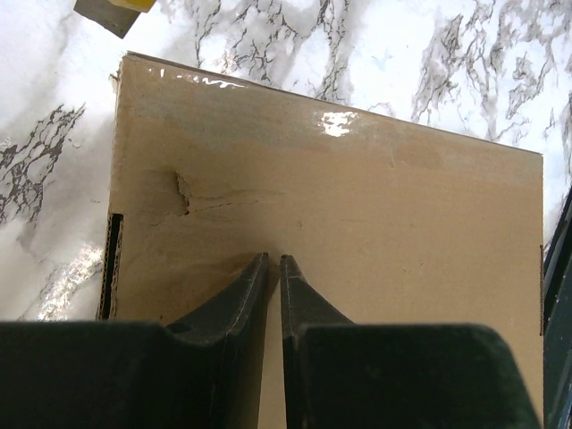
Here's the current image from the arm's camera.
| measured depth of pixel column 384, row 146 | 18.0 centimeters. |
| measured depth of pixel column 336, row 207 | 16.7 centimeters. |
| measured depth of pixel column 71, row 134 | 17.8 centimeters. |
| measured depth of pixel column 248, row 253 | 15.0 centimeters. |
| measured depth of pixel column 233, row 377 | 7.3 centimeters. |
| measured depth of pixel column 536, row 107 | 34.0 centimeters. |
